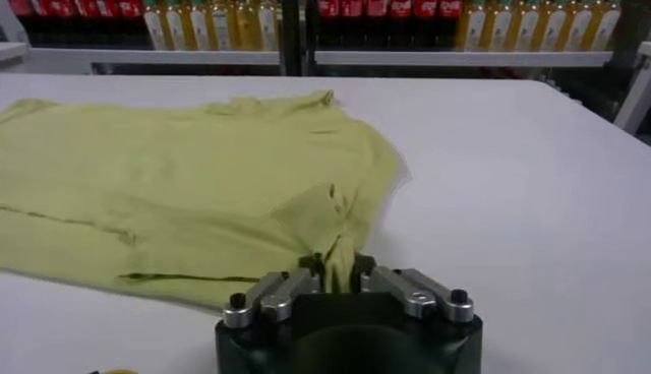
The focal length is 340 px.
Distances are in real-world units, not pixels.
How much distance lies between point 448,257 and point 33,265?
0.30 m

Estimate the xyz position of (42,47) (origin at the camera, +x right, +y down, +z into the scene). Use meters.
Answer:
(-0.949, -0.475, 1.107)

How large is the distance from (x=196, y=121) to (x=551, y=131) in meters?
0.45

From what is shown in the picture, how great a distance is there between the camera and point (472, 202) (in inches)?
12.05

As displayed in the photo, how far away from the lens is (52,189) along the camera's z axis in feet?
1.03

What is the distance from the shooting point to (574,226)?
280mm

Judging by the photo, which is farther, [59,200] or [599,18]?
[599,18]

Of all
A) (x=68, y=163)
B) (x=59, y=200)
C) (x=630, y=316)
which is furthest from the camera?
(x=68, y=163)

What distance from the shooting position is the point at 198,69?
4.164 ft

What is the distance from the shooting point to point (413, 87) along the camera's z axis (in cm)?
55.7

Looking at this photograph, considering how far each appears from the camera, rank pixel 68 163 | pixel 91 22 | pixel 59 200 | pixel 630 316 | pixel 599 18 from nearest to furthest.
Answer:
pixel 630 316, pixel 59 200, pixel 68 163, pixel 599 18, pixel 91 22

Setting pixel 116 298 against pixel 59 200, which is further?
pixel 59 200

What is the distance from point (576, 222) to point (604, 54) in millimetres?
1013

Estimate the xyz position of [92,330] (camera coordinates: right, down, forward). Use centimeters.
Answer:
(-14.4, 8.5, 20.2)

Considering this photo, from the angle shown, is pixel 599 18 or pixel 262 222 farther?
pixel 599 18

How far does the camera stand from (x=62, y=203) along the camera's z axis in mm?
294

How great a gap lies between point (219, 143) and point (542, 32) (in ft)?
3.42

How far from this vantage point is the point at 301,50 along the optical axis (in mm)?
981

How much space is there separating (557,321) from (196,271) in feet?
0.80

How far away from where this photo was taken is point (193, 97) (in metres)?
0.52

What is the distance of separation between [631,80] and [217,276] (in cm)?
119.5

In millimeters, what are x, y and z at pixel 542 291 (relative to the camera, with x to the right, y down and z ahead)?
(144, 68, 226)

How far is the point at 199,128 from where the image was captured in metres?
0.42
